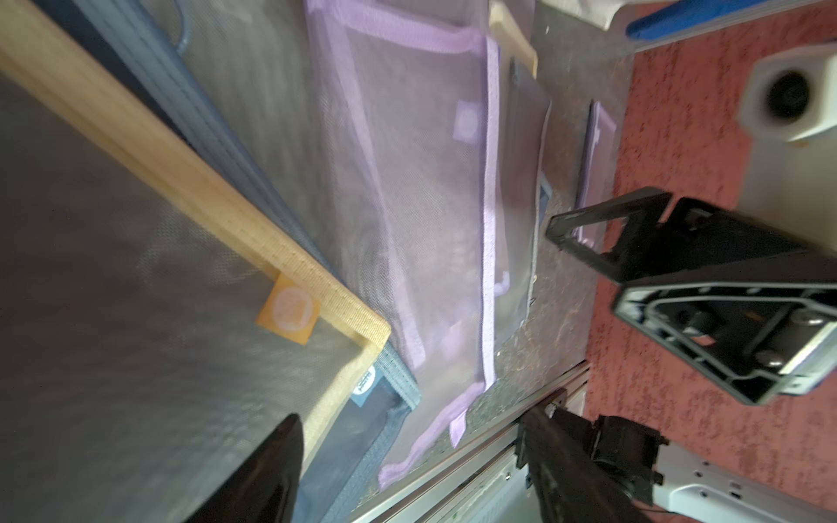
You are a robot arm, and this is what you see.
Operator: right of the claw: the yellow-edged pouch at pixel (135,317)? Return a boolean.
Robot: false
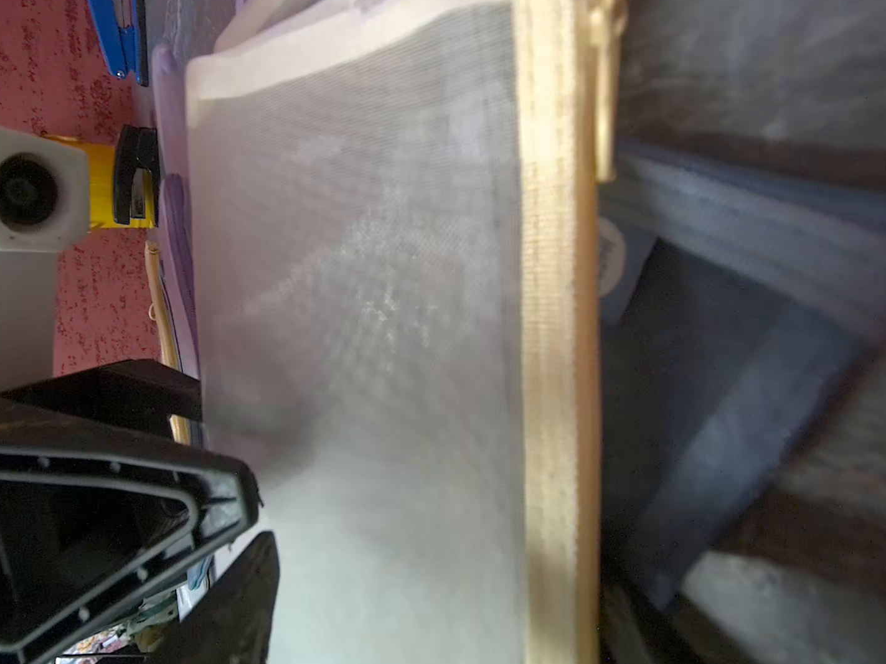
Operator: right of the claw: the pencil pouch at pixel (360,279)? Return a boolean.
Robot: false
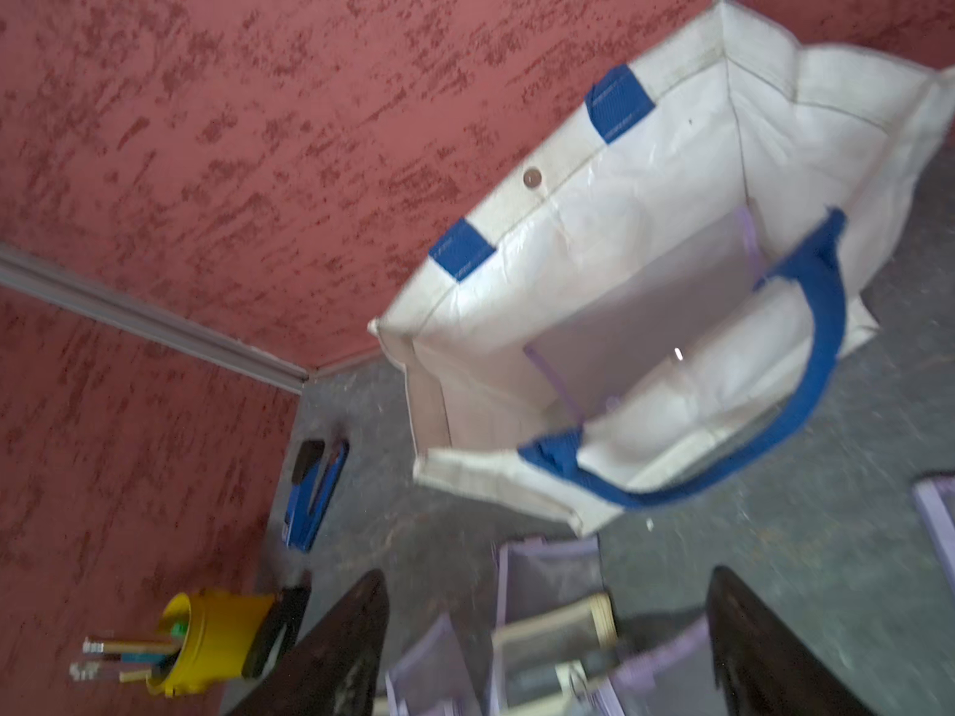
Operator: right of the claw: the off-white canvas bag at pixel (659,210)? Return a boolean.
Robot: true
